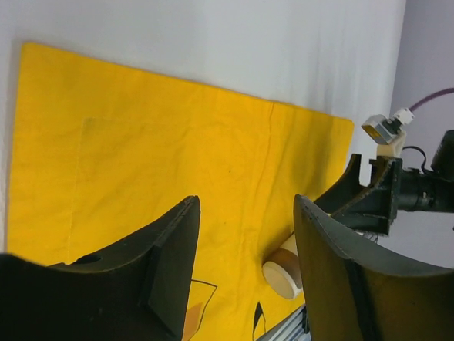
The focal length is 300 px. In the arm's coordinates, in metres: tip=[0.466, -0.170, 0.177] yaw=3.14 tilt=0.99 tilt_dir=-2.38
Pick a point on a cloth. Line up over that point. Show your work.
Cloth: at (115, 140)
Spot straight below the gripper: (111, 157)
Offset right in the picture: about 0.005 m
Offset up in the picture: about 0.013 m
Picture right, in the arm's axes = (cos(yaw), sin(yaw)) = (cos(3.14), sin(3.14)) = (-1.000, 0.002)
Picture up, in the arm's axes = (-sin(yaw), cos(yaw)) = (-0.002, -1.000)
Move = offset right * picture right + offset up * picture up = 0.005 * (-1.000, 0.002) + 0.013 * (-0.002, -1.000) = (-0.005, -0.013) m
Goal = tip + move = (0.466, -0.170) + (-0.005, -0.013) = (0.461, -0.183) m
Distance to move = sqrt((-0.005)^2 + (-0.013)^2) = 0.014 m
Lined up before moving (within 0.02 m)? 0.014 < 0.02, so yes
